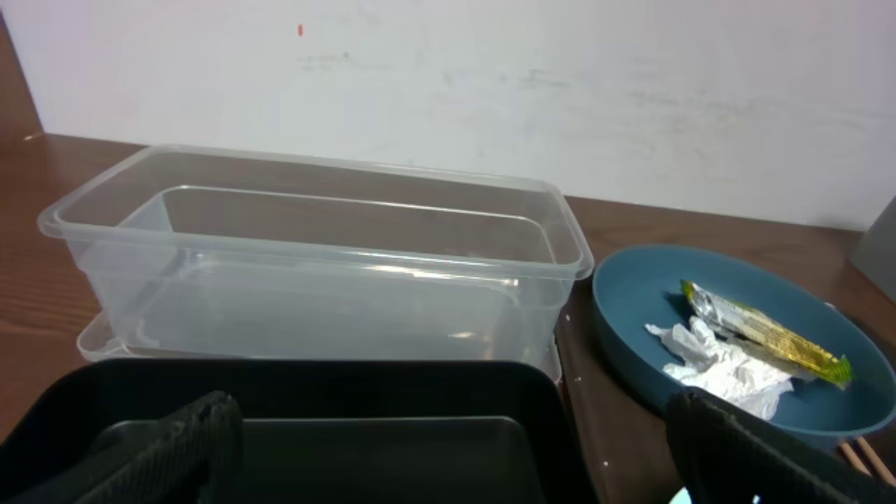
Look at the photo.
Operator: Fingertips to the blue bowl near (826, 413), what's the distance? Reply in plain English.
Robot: Estimated at 32.5 cm.
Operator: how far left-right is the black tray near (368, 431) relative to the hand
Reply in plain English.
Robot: Should be 4.9 cm to the left.
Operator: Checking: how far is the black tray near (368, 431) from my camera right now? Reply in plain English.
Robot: The camera is 27.1 cm from the black tray near (368, 431).
